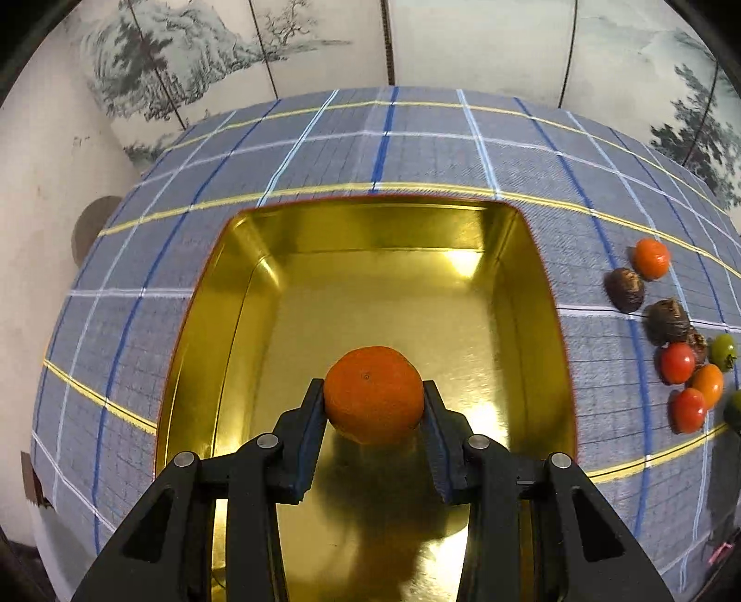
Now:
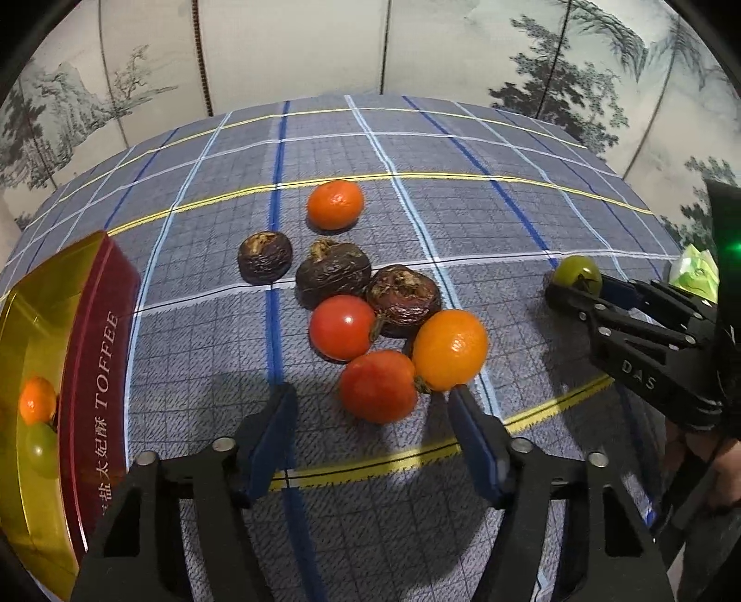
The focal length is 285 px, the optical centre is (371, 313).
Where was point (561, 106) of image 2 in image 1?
[704, 158]
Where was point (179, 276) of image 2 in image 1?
[552, 281]
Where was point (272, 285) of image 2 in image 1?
[628, 316]
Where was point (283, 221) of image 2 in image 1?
[614, 255]
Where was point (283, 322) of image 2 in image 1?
[641, 349]
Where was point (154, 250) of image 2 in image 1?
hidden
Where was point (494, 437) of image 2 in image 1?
on the gripper
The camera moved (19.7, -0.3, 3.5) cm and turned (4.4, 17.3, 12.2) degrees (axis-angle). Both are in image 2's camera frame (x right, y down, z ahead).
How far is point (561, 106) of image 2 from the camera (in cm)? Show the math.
Same point in image 1: (704, 158)
Lens distortion: too large to triangulate
Depth by eye ≈ 56.3 cm
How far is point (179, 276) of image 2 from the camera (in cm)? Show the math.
Same point in image 1: (552, 281)
Lens distortion: too large to triangulate
Depth by eye ≈ 16.3 cm
